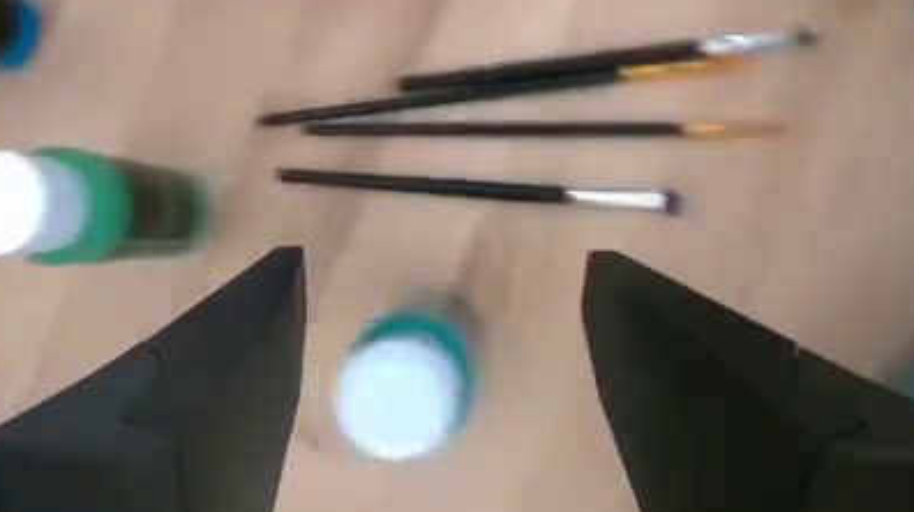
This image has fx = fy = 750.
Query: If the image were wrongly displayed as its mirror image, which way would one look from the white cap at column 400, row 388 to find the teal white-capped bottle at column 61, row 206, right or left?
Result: Right
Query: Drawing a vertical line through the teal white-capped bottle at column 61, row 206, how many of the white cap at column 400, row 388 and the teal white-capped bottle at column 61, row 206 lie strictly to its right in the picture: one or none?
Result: One
